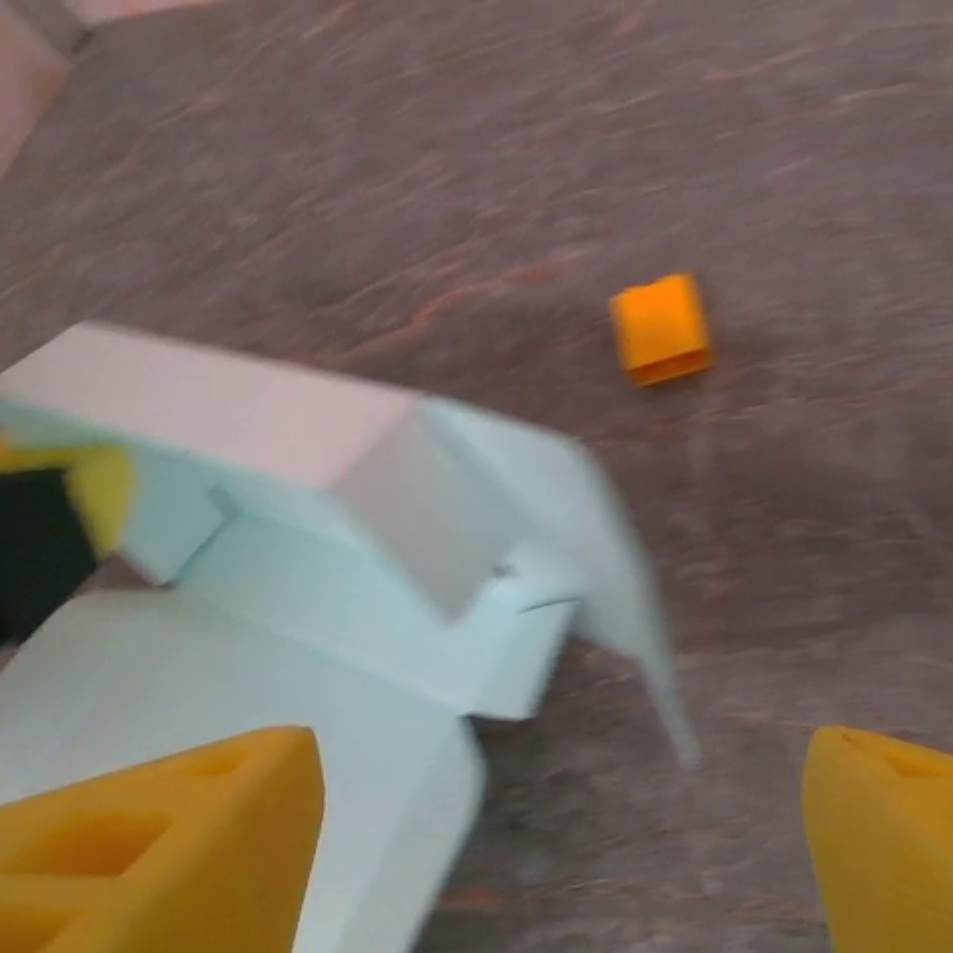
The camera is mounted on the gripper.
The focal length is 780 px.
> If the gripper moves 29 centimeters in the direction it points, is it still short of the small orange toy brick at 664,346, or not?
No
